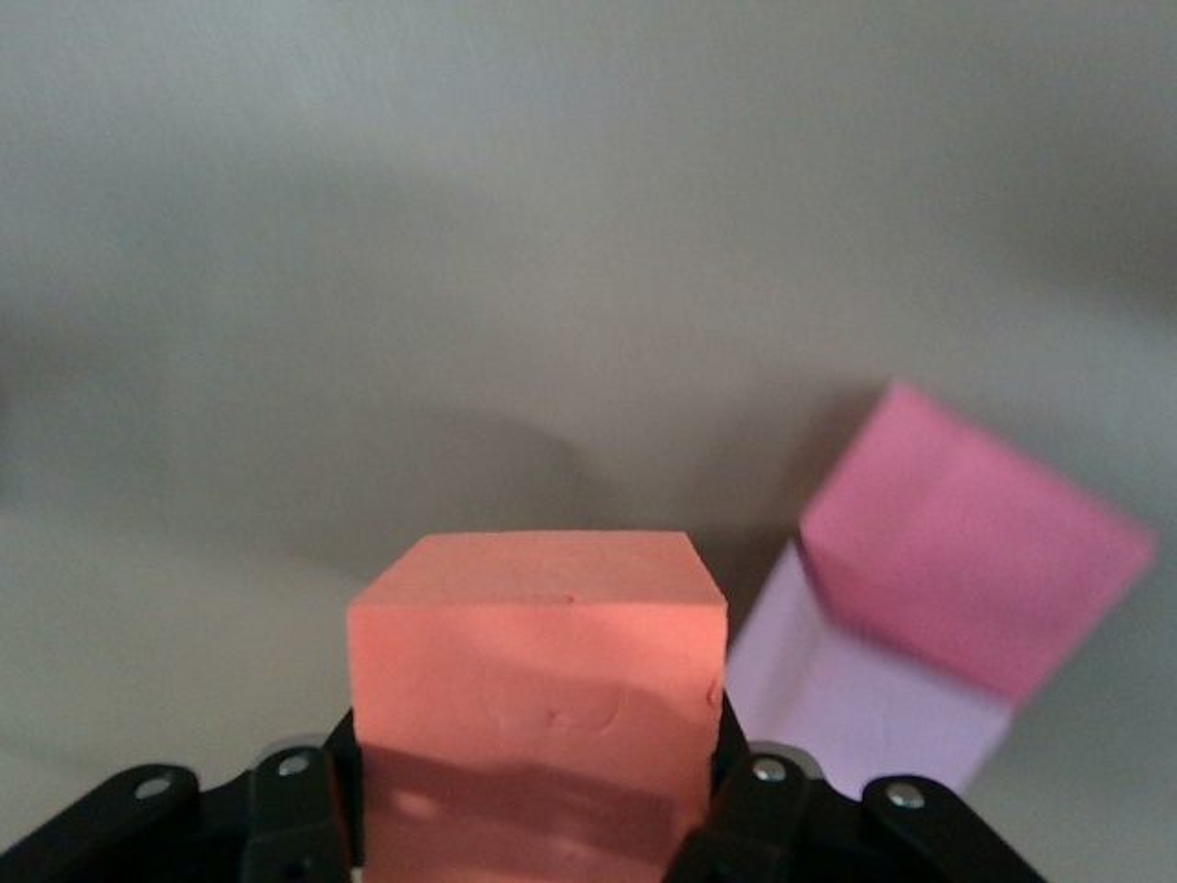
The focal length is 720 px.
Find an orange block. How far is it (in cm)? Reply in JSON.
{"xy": [537, 672], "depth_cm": 11.5}
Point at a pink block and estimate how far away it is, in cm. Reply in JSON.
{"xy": [949, 543], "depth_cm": 17.9}
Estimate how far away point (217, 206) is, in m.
0.23
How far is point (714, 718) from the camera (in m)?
0.12
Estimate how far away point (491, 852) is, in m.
0.12
